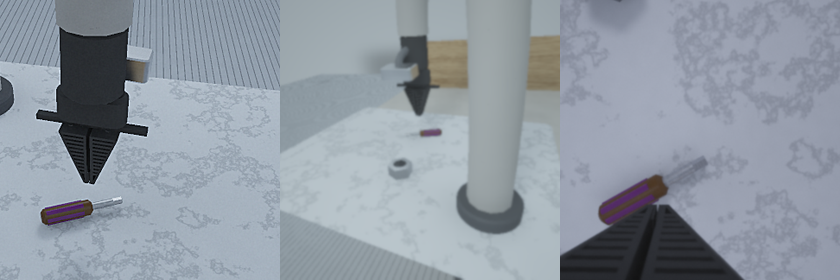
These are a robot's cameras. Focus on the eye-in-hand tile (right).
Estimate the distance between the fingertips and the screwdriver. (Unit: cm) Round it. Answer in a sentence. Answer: From the end effector fingertips to the screwdriver it is 4 centimeters.
